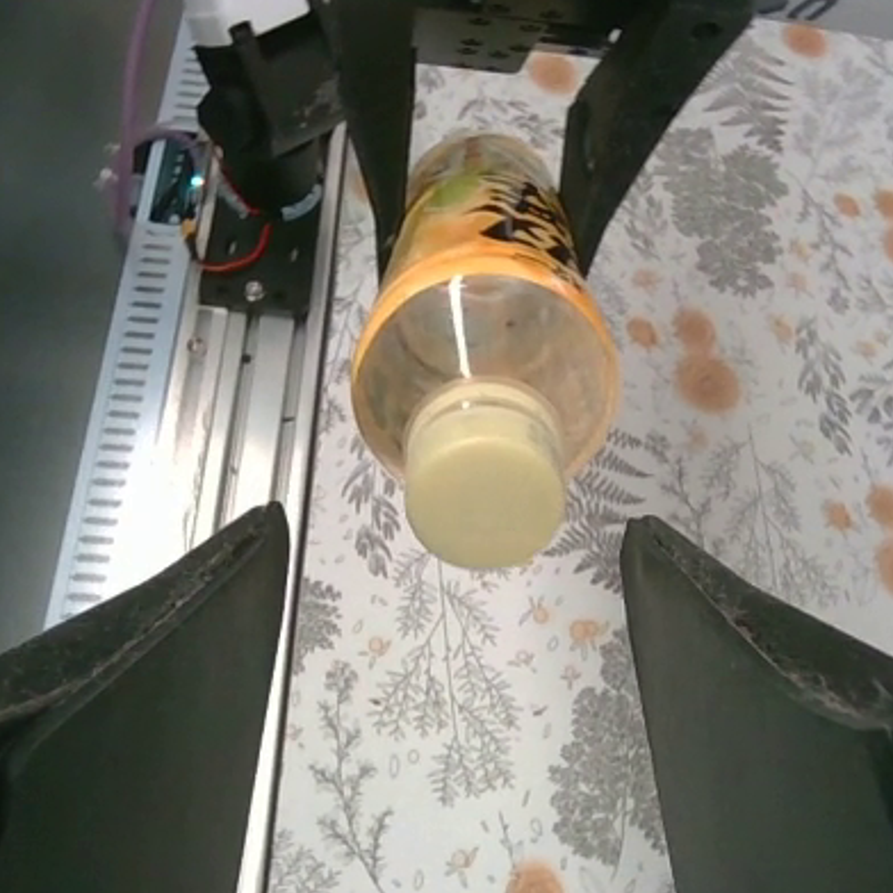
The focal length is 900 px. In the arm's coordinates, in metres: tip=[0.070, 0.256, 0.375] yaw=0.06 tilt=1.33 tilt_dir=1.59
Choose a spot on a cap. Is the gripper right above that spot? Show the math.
Cap: at (479, 472)
Going straight down, the gripper lands at: (436, 568)
Offset right in the image: about 0.005 m
Offset up in the image: about 0.014 m
Image right, in the arm's axes = (cos(yaw), sin(yaw)) = (cos(0.06), sin(0.06)) = (0.998, 0.060)
Image up, in the arm's axes = (-sin(yaw), cos(yaw)) = (-0.060, 0.998)
Move = offset right * image right + offset up * image up = 0.005 * (0.998, 0.060) + 0.014 * (-0.060, 0.998) = (0.004, 0.014) m
New position = tip + move = (0.070, 0.256) + (0.004, 0.014) = (0.074, 0.270) m
Distance to move = sqrt(0.004^2 + 0.014^2) = 0.015 m
Lined up (within 0.02 m)? 0.015 < 0.02, so yes
